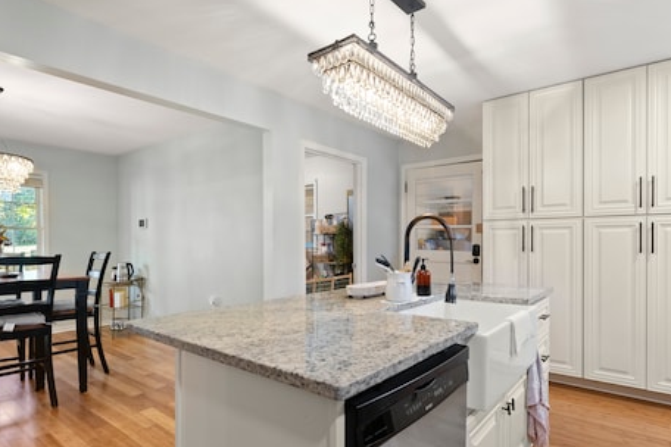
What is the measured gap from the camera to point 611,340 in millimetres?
2922

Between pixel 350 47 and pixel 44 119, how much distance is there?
12.5 ft

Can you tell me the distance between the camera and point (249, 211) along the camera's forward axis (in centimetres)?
406

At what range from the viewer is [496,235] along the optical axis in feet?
11.4

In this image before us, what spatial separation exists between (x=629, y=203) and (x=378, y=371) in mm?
2906

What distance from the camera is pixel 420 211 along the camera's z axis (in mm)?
4725

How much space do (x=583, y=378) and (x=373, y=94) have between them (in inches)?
107

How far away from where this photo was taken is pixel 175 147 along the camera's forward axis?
4912 mm

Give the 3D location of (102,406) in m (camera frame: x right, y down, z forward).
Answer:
(-1.63, 1.28, 2.69)

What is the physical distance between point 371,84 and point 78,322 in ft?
9.33

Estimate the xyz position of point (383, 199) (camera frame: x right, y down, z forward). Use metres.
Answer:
(0.54, -0.27, 4.65)

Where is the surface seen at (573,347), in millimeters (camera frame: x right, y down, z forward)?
(1819, 961, 3066)

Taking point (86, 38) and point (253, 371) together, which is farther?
point (86, 38)

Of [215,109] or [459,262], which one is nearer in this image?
[215,109]

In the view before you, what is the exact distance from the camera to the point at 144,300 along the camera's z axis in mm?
5152

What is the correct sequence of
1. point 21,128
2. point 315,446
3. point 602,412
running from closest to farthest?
point 315,446 < point 602,412 < point 21,128

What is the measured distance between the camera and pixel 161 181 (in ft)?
16.6

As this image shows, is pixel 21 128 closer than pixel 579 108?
No

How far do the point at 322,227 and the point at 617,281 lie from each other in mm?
3574

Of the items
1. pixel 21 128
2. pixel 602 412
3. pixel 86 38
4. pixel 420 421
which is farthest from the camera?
pixel 21 128

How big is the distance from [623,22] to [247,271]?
340cm

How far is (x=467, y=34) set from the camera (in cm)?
248

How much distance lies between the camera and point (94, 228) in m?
5.48
